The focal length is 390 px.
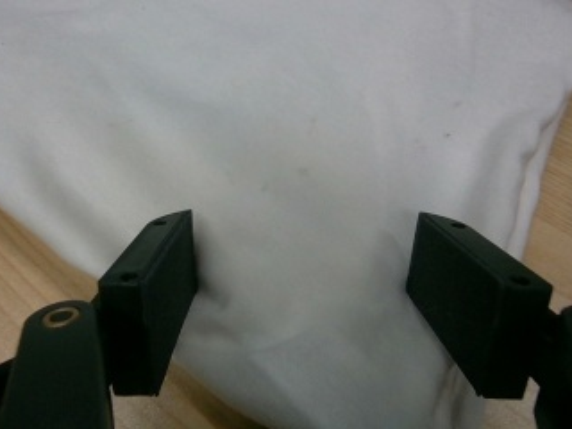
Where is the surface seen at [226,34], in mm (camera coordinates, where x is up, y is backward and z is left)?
(68, -146, 23)

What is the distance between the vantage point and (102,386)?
0.157 ft

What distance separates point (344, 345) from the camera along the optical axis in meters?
0.085

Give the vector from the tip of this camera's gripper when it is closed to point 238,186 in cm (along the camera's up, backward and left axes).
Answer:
(1.5, -0.4, 1.8)

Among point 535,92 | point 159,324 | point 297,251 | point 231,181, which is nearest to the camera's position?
point 159,324

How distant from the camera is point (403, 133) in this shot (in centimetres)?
12.8

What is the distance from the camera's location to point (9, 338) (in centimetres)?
9.9

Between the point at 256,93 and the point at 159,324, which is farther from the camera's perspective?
the point at 256,93

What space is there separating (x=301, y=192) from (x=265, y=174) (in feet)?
0.040

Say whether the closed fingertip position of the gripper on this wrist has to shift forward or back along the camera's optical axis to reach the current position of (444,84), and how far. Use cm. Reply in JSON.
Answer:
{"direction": "forward", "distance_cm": 2.5}

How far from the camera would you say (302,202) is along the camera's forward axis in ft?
0.380

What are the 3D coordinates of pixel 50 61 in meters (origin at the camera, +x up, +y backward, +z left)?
(0.053, -0.131, 0.082)

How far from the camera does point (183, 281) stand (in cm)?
8.3

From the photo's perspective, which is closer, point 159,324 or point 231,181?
point 159,324

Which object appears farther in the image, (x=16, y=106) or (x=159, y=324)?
(x=16, y=106)

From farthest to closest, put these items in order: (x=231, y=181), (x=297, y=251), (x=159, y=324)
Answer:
(x=231, y=181) → (x=297, y=251) → (x=159, y=324)

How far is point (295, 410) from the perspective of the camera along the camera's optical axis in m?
0.085

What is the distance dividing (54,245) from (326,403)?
8.4 cm

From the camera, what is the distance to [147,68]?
0.444 feet

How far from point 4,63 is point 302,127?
0.104 metres

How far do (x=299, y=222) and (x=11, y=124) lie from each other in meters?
0.095

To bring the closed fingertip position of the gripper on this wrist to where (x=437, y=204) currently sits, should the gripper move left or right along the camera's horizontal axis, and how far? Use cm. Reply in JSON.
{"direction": "right", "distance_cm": 3.6}

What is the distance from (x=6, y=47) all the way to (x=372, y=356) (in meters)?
0.155

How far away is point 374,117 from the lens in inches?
5.13

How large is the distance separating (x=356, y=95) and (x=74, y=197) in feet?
0.314

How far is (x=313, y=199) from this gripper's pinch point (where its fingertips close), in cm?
1.3

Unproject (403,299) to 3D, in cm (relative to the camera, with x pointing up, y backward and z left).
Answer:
(-2.0, -9.2, -2.7)
